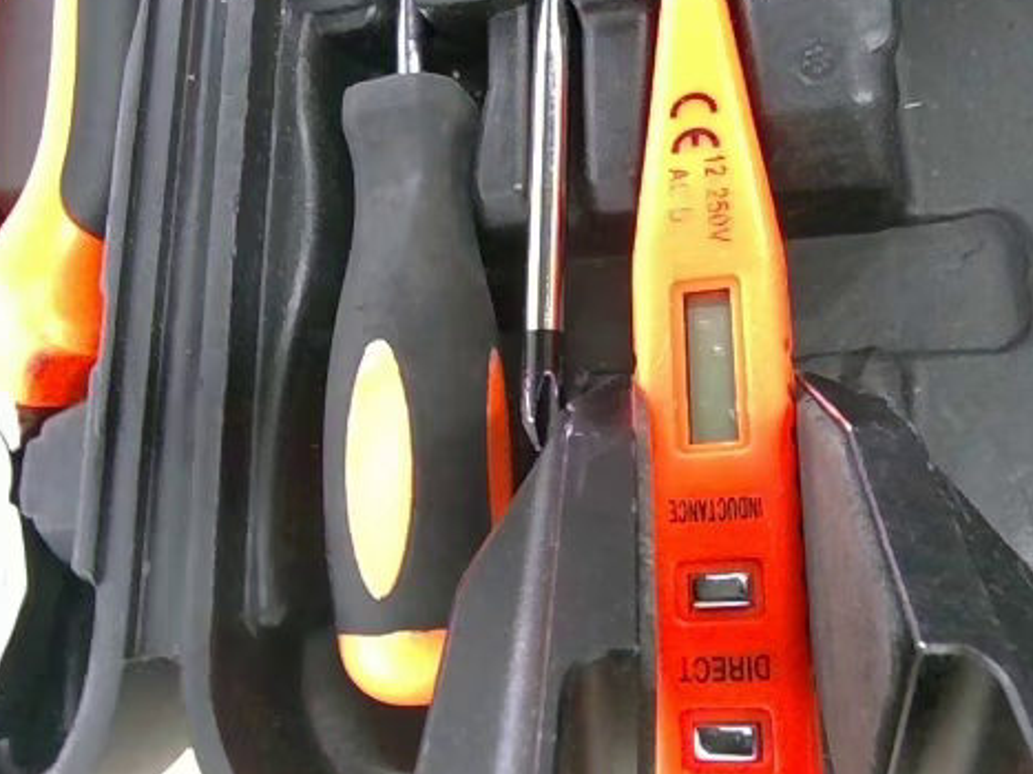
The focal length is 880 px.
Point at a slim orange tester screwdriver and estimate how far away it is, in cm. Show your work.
Position in the image: (702, 359)
Opposite edges: (635, 331), (788, 323)
Apparent size = sqrt((788 - 635)**2 + (331 - 323)**2) = 153 px
True size ~ 1.7 cm
Depth = focal length * true size / apparent size = 880 * 1.7 / 153 = 9.8 cm
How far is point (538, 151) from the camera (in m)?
0.118
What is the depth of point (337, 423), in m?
0.114
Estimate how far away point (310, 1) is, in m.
0.128
